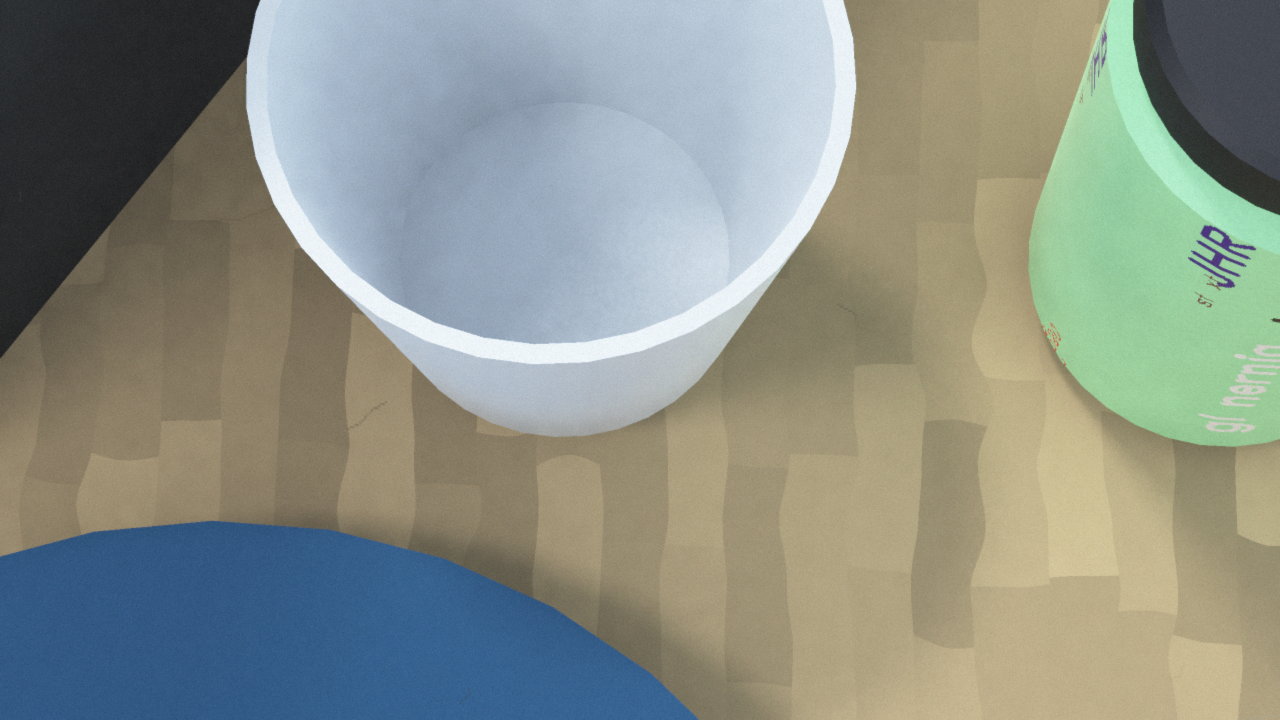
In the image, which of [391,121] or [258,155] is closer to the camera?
[258,155]

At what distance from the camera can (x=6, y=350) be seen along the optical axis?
52.2cm

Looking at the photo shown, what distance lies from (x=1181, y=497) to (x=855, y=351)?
61 mm

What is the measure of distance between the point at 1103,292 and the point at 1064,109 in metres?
0.069

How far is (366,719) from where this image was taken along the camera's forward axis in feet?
1.610

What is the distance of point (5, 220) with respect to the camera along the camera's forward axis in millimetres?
489

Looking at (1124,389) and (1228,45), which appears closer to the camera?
(1228,45)

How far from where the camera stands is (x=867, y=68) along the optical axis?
1.768 feet

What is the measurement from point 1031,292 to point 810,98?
0.265 feet

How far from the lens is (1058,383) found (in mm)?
521

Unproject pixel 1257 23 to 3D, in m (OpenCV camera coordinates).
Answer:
(0.085, -0.046, 0.412)

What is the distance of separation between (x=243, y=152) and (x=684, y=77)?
8.2cm

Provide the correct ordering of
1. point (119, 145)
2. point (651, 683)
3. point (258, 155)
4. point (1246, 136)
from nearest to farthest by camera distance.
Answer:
point (1246, 136) → point (258, 155) → point (651, 683) → point (119, 145)

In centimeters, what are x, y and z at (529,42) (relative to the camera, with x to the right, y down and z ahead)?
(-1.9, -5.4, 51.4)

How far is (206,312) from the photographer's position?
525mm

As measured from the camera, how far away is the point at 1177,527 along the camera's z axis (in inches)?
20.19

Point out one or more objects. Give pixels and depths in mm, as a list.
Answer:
- cup [552,181]: 528 mm

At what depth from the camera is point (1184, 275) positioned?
446 millimetres
